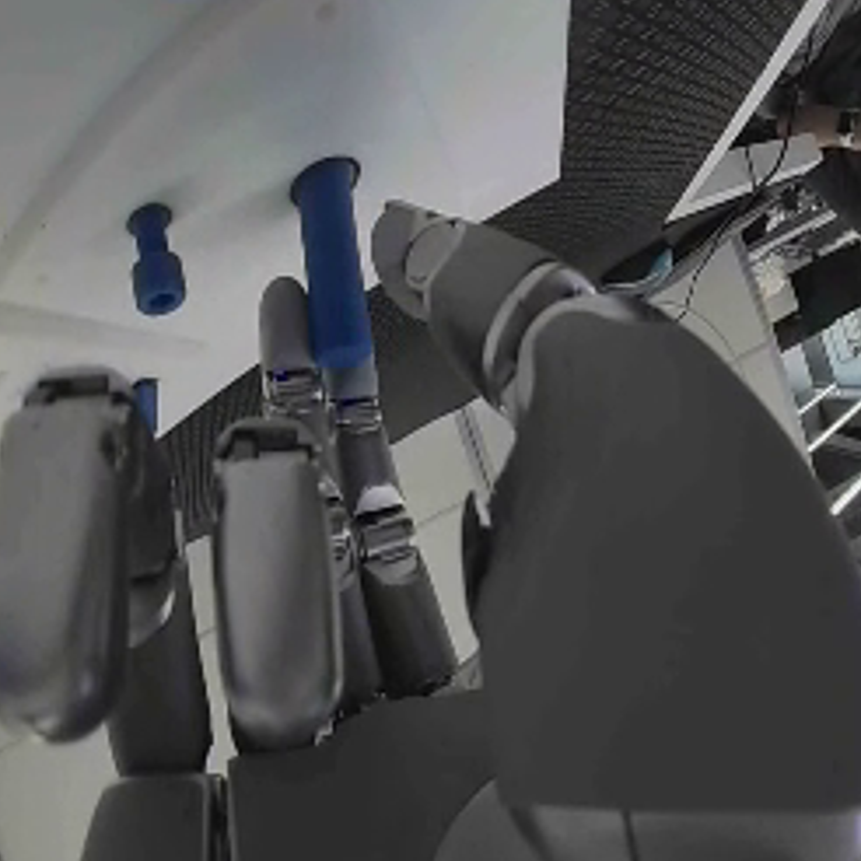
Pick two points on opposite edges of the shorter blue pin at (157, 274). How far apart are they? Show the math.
Real span ≈ 2.4 cm
Endpoints: (152, 204), (160, 315)
Apparent span = √((160 - 152)² + (315 - 204)²) = 111 px
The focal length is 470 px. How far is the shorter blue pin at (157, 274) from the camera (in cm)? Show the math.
Depth = focal length · real span / apparent span = 470 · 2.4 / 111 = 10.2 cm
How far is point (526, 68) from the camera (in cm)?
13.4
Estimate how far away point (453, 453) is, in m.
1.533
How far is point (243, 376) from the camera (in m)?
0.244
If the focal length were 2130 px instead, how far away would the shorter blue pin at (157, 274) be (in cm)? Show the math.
Depth = focal length · real span / apparent span = 2130 · 2.4 / 111 = 46.1 cm
